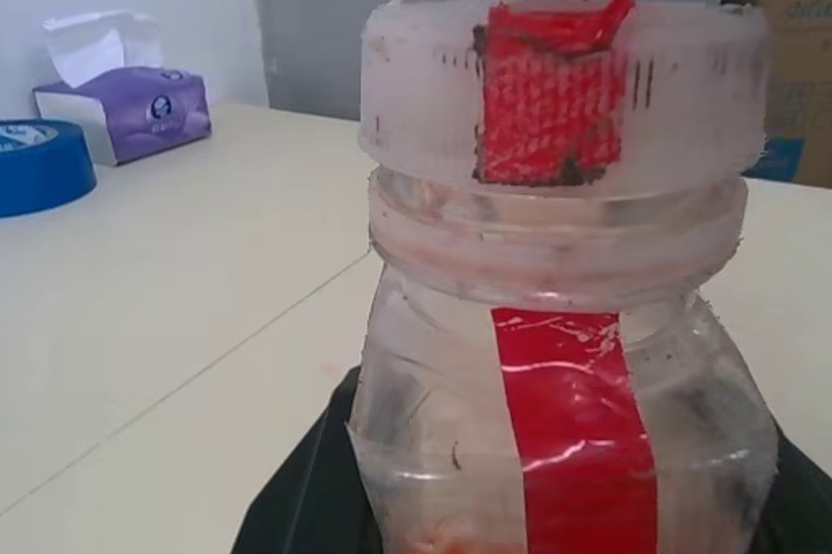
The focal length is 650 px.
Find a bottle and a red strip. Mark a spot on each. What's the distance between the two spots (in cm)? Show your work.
Bottle: at (520, 502), depth ≈ 5.8 cm
Red strip: at (585, 450), depth ≈ 5.7 cm
Gap in the image plane ≈ 0.7 cm
Depth gap = 5.8 − 5.7 = 0.1 cm
Total distance = √(gap in the image plane² + depth gap²) = √(0.7² + 0.1²) = 0.7 cm
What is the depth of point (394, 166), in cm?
6.1
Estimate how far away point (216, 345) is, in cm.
32.6
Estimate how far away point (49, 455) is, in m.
0.256
